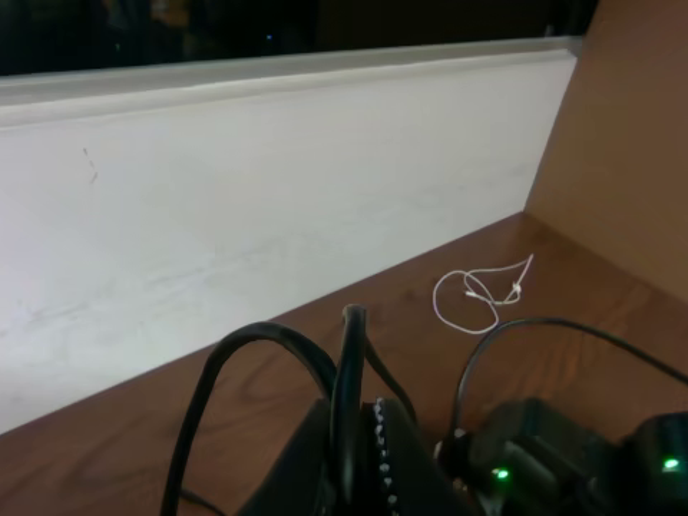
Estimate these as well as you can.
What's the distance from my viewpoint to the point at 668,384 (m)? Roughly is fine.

0.71 meters

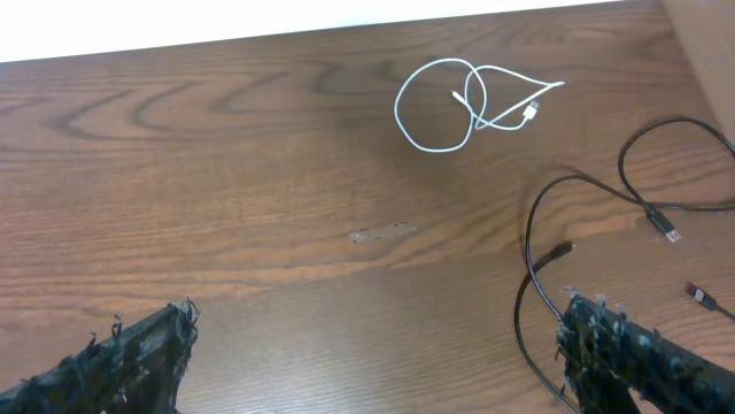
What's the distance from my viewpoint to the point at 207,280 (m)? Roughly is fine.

0.43 meters

